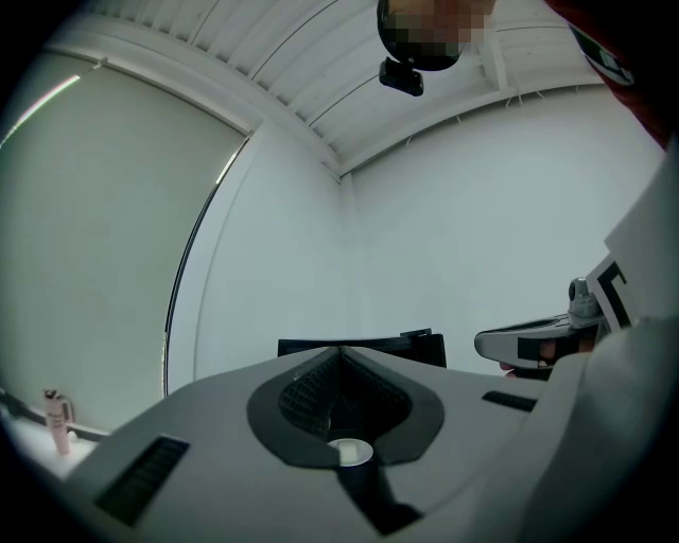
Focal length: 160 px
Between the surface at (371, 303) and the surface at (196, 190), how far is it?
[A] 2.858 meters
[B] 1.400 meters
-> [B]
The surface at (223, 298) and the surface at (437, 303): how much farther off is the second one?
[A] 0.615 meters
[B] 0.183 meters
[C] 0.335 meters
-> [C]
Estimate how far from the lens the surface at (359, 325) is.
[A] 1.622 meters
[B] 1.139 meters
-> [B]
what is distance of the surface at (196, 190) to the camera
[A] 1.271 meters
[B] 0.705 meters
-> [B]
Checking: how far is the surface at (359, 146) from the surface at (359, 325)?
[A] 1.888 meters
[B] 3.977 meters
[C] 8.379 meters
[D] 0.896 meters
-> [A]
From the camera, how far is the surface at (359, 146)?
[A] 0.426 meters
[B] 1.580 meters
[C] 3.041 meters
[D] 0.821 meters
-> [B]
